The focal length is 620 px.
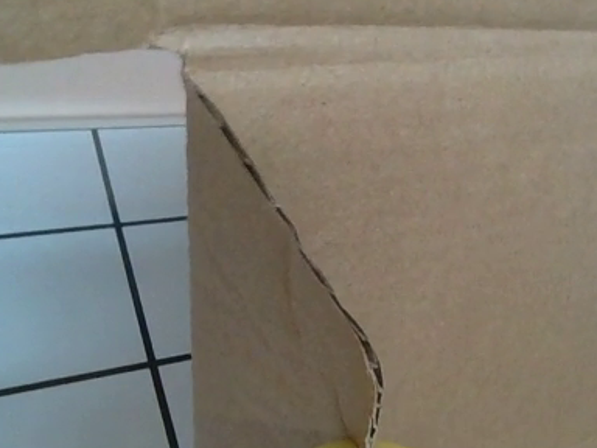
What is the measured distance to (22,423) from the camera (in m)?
0.26

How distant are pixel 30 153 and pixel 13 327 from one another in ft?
0.46

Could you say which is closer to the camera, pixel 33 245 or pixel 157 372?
pixel 157 372

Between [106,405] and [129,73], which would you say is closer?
[106,405]

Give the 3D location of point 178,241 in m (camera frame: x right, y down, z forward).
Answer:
(-0.069, 0.011, 0.361)

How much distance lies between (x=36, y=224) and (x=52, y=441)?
136mm

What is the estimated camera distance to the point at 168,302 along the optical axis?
0.33 metres

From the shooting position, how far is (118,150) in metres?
0.42

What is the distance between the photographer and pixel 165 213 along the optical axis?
378 mm

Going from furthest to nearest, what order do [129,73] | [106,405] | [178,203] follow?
[129,73] → [178,203] → [106,405]

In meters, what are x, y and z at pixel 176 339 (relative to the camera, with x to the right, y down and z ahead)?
(-0.060, 0.058, 0.309)

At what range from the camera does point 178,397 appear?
285mm

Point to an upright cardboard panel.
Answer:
[507, 248]

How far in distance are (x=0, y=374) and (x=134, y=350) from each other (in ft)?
0.19

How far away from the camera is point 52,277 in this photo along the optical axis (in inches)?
12.84

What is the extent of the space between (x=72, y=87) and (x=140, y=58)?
0.05 m

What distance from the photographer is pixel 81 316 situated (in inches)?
12.22

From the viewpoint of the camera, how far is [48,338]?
11.72 inches
